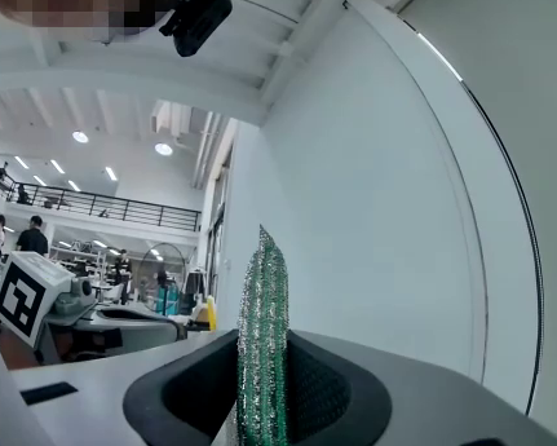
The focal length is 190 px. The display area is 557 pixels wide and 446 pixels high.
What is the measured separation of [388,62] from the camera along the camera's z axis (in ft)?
1.754

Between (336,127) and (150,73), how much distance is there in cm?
139.0

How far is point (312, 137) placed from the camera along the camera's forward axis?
2.997 ft

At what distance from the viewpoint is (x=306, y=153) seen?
0.931 m

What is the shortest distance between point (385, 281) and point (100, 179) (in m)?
6.755

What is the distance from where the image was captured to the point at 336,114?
76.5 centimetres

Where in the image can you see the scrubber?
(264, 380)

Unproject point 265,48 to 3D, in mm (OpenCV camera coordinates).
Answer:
(-77, -1263, 1157)

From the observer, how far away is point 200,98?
1279 millimetres

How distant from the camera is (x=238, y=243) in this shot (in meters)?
1.702

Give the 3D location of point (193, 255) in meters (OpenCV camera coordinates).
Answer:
(-2.514, 0.947, 5.436)

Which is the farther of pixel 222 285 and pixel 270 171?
pixel 222 285

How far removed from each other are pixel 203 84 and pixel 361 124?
1.252 metres

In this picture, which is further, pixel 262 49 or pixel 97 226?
pixel 97 226

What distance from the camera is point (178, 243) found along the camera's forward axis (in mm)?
5248

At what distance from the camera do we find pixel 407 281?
0.419 metres

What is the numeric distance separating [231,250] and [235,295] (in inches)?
18.34

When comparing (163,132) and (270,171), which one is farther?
(163,132)
